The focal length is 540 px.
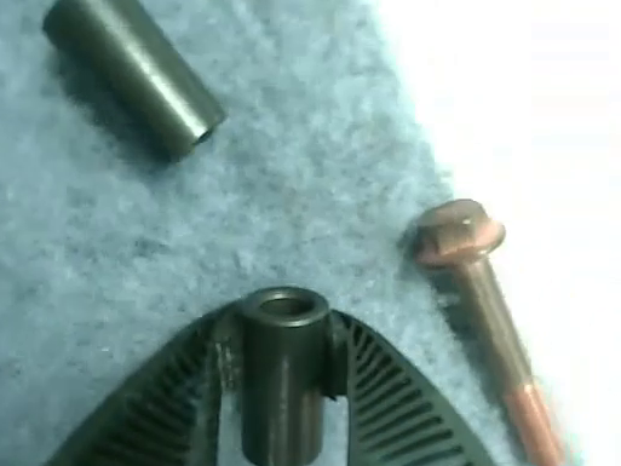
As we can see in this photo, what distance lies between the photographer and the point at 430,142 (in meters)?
0.13

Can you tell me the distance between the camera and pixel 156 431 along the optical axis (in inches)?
3.42

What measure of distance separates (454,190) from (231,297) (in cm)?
5.8

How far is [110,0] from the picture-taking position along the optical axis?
0.321ft

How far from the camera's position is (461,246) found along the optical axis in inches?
4.58

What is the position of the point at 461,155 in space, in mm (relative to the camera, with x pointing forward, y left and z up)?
(128, -36, 18)

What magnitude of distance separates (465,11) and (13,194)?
106 millimetres

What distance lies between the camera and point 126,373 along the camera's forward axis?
12.7 cm

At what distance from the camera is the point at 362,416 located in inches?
3.62

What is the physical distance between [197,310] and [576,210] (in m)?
0.10

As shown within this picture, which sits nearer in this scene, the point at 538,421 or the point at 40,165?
the point at 40,165

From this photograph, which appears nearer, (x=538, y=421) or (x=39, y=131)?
(x=39, y=131)

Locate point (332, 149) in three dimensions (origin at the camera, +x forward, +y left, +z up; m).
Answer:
(0.123, -0.005, 0.019)

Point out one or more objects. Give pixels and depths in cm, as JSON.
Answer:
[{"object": "copper bolt", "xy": [483, 293], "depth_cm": 12.5}, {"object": "black sleeve", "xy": [280, 390], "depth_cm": 11.2}]

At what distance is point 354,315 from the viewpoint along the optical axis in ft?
0.43

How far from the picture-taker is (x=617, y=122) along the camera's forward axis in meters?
0.13

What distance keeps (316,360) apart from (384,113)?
0.186 ft
